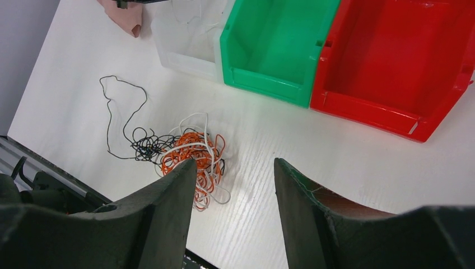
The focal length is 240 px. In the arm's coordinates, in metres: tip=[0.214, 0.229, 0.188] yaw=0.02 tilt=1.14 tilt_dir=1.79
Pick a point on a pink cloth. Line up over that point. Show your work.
Pink cloth: pixel (126, 17)
Spot straight below the gripper: (289, 175)
Offset right in the image ≈ -0.263 m
Offset up in the image ≈ 0.276 m
Image right, in the arm's axes = (cos(yaw), sin(yaw)) = (cos(0.02), sin(0.02)) = (1.000, 0.020)
Image up, in the arm's axes = (-sin(yaw), cos(yaw)) = (-0.020, 1.000)
Move = offset right × image right + offset up × image up = -0.263 × (1.000, 0.020) + 0.276 × (-0.020, 1.000) = (-0.269, 0.271) m
Goal = tip + move = (0.214, 0.229) + (-0.269, 0.271) = (-0.055, 0.500) m
Length of the move = √((-0.269)² + 0.271²) = 0.382 m
Lined up to begin with (within 0.02 m)? 0.382 ≥ 0.02, so no
